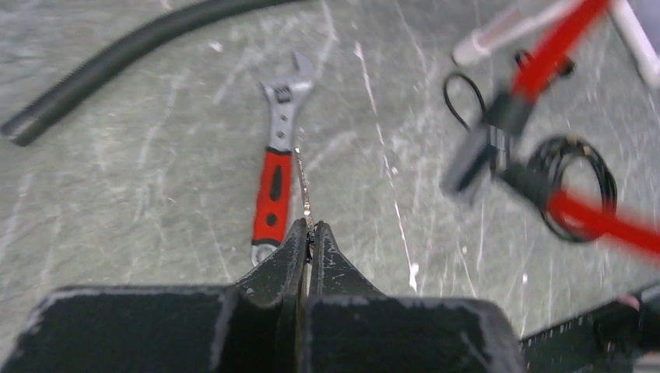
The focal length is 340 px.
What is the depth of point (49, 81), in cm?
33.2
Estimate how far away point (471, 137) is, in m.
0.165
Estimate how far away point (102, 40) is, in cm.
35.2
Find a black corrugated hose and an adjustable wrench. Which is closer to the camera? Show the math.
Black corrugated hose: pixel (76, 87), depth: about 32.2 cm
Adjustable wrench: pixel (287, 91), depth: about 39.0 cm
Compare the depths: 32.2 < 39.0
Closer to the camera: black corrugated hose
